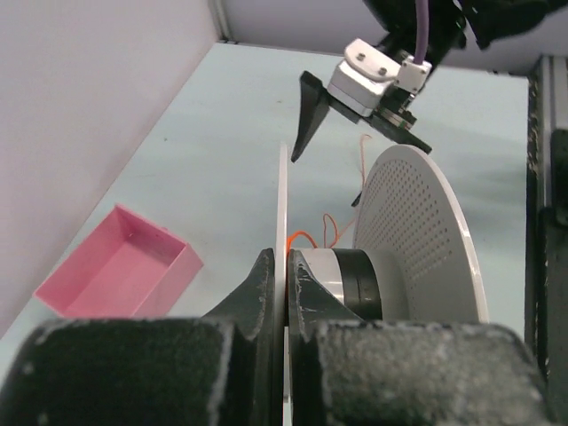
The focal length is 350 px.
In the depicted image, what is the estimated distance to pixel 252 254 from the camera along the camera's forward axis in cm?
54.5

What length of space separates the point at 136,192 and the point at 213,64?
0.377 metres

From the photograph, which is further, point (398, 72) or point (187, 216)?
point (187, 216)

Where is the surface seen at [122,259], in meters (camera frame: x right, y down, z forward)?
(-0.269, 0.071, 0.562)

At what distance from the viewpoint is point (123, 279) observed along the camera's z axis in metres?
0.543

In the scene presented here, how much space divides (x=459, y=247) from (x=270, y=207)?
476mm

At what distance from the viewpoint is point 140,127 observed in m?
0.703

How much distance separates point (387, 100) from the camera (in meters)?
0.305

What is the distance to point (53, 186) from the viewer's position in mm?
552

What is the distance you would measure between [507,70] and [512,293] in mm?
525

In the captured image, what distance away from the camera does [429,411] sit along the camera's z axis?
0.096 ft

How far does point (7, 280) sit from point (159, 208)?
0.242 m

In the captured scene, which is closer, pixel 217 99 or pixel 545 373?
pixel 545 373

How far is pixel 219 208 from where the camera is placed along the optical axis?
1.963 feet

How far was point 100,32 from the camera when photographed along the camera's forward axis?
56.7cm

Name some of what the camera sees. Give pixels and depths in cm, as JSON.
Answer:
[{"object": "dark hub", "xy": [354, 280], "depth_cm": 16.6}]

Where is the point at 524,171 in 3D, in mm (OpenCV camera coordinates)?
(394, -73, 568)

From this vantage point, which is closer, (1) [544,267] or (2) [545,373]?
(2) [545,373]
